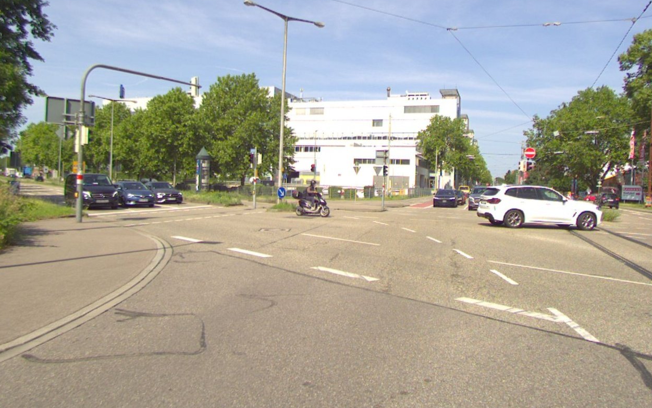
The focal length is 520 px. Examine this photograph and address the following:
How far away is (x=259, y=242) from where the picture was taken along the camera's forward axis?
12580 mm

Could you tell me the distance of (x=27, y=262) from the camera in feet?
27.3

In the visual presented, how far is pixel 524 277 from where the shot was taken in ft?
28.8

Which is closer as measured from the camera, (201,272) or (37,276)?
(37,276)

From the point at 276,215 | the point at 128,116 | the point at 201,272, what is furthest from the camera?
the point at 128,116

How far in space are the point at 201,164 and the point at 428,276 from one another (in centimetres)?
5177

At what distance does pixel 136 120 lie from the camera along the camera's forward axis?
247 ft

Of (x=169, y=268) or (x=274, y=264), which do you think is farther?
(x=274, y=264)

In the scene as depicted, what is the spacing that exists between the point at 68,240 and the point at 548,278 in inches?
394

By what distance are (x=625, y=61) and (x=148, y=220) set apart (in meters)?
70.2

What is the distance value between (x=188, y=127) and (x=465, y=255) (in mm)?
55215

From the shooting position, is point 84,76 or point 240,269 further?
point 84,76

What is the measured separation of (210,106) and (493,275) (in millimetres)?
62427

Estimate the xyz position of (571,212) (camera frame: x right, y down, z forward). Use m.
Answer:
(9.47, 0.31, 20.56)

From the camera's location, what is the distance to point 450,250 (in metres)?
12.2

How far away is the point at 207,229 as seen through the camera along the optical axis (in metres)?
15.7

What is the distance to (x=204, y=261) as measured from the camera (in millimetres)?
9739

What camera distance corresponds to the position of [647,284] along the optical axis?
8.59 m

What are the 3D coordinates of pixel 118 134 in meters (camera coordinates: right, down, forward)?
(-30.34, -9.69, 73.81)

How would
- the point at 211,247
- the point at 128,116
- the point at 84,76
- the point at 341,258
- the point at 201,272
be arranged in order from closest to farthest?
the point at 201,272 → the point at 341,258 → the point at 211,247 → the point at 84,76 → the point at 128,116

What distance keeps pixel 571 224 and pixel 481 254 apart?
12511mm

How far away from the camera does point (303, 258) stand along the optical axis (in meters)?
10.3

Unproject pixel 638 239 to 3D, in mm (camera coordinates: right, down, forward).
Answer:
(9826, 1053, 16913)
